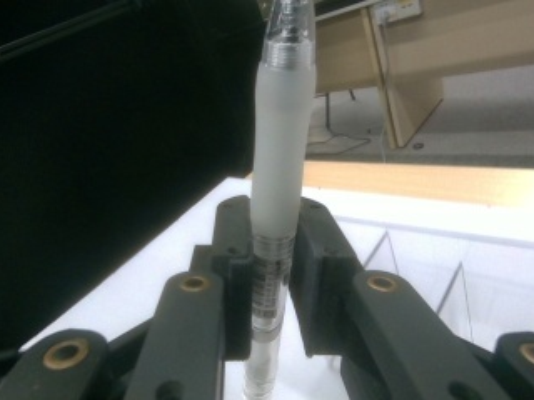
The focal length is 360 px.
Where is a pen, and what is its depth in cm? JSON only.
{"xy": [281, 150], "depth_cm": 7.3}
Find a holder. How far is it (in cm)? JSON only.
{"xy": [518, 269], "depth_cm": 28.3}
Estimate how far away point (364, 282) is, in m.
0.072
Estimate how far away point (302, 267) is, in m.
0.083
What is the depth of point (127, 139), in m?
1.273
